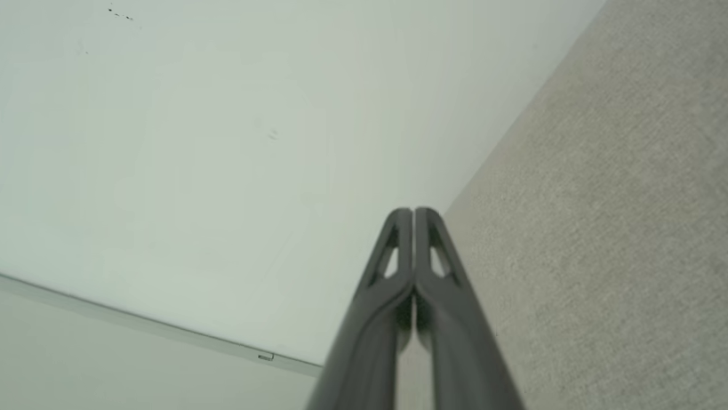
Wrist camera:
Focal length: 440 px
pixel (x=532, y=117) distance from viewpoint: 39.1 centimetres
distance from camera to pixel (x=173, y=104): 71.6 centimetres
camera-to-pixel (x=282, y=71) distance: 65.1 centimetres
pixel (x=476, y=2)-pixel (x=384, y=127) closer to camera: pixel (x=476, y=2)
